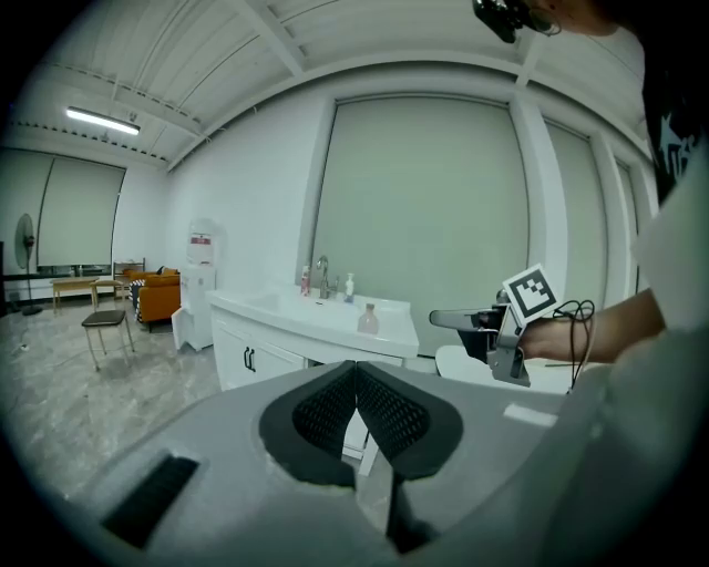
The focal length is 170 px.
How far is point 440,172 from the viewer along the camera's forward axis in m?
0.972

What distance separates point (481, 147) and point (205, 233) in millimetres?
2548

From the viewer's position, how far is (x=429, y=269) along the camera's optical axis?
3.358ft

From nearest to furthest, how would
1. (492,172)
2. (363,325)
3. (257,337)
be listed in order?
(363,325), (257,337), (492,172)

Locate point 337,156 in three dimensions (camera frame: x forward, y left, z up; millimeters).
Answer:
(1184, 146, 1028)

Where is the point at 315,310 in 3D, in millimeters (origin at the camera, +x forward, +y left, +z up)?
(959, 235, -172)

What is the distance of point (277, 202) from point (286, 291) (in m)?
0.716

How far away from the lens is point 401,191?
1.054 metres

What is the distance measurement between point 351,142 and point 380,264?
41.51 inches

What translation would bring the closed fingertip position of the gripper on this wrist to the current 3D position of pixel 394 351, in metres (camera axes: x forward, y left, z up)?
(0.371, -0.113, -0.161)

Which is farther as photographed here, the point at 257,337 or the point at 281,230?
the point at 281,230

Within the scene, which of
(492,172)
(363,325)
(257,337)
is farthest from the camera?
(492,172)

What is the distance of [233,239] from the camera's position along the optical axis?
4.427ft

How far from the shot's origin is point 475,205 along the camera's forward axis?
3.011 feet

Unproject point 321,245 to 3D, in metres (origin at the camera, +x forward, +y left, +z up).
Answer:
(1.230, 0.251, 0.274)

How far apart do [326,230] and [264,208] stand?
1.875ft

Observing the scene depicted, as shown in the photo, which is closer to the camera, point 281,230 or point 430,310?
point 430,310

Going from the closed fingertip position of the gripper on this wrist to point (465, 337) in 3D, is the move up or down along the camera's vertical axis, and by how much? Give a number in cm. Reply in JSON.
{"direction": "down", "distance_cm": 4.1}

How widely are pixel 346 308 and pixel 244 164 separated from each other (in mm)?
1771

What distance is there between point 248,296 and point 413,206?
3.825 ft

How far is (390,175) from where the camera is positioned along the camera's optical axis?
1071 millimetres

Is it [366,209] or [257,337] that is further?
[366,209]

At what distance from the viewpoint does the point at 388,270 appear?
1.098m

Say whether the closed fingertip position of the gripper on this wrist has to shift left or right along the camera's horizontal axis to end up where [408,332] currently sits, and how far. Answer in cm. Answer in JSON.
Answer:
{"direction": "right", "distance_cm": 18.6}

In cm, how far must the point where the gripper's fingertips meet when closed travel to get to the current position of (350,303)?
84.3

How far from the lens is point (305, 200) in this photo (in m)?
1.096

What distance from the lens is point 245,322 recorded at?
67.2 centimetres
